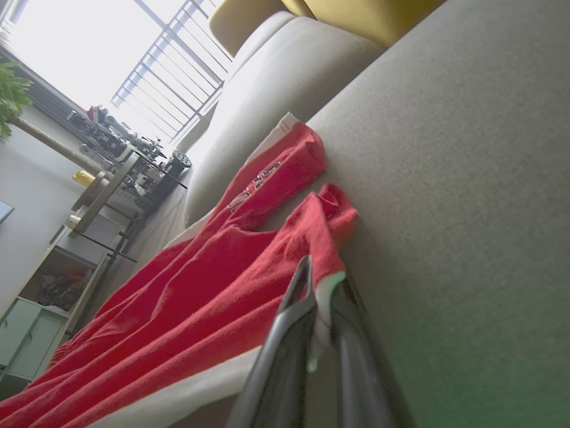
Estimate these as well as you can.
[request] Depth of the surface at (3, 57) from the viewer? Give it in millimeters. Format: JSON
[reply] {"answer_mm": 2635}
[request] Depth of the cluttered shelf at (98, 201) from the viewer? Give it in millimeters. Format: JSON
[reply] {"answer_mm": 2011}
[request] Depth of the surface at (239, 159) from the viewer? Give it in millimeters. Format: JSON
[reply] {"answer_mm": 598}
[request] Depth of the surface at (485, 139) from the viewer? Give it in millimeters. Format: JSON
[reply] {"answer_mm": 141}
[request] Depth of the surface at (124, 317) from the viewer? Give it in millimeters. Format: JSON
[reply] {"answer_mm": 242}
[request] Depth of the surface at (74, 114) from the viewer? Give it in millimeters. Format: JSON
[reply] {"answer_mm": 2333}
